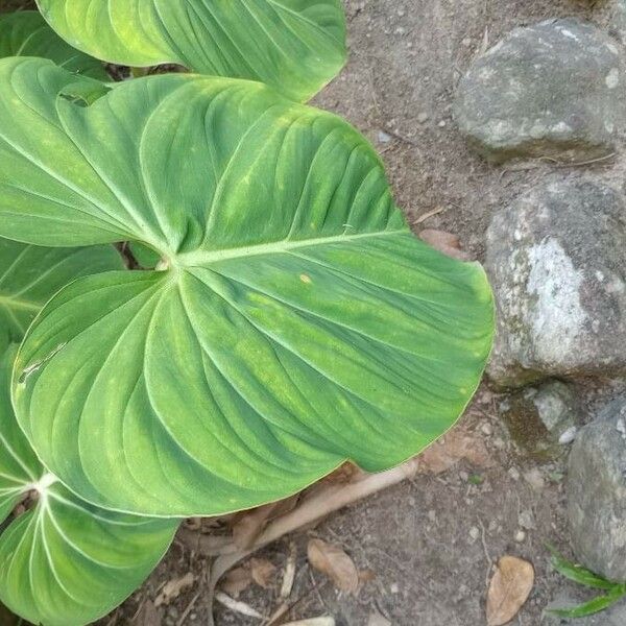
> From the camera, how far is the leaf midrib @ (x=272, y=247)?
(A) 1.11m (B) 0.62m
A
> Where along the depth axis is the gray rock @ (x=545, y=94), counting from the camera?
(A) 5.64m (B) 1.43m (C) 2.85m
B
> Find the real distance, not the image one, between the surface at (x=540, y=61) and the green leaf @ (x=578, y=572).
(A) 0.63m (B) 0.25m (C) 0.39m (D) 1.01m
A
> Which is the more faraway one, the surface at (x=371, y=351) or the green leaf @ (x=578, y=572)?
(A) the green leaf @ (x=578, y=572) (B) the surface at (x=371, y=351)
A
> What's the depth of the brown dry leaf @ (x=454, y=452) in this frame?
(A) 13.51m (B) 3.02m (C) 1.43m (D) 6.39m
C
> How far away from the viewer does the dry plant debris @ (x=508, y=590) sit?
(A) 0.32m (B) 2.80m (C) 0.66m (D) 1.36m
D
